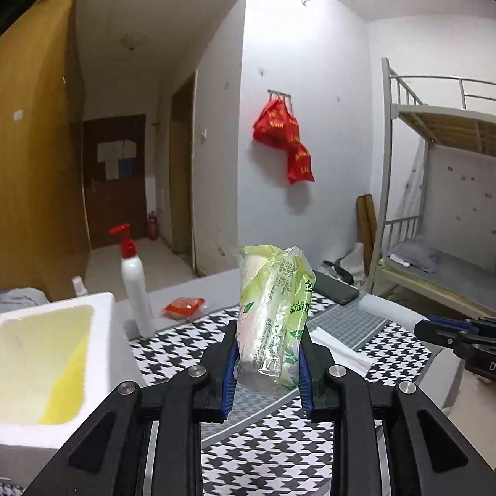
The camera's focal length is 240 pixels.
Q1. Determine the physical width of the green tissue pack located at column 273, row 317. Use a full sentence.
A1. In reality, the green tissue pack located at column 273, row 317 is 3.1 cm wide.

Q2. Estimate depth: the houndstooth tablecloth located at column 172, row 348. Use a full sentence.
A2. Measured from the camera, the houndstooth tablecloth located at column 172, row 348 is 35.5 cm away.

Q3. Camera-to-green tissue pack located at column 273, row 317 range? Use a full sentence.
A3. Along the camera's viewing axis, the green tissue pack located at column 273, row 317 is 10.0 cm out.

